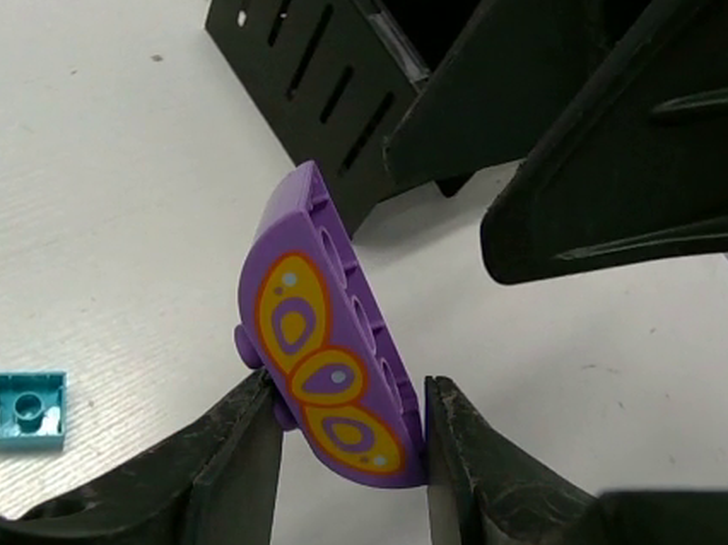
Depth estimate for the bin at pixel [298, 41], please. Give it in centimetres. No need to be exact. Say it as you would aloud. forty-one centimetres
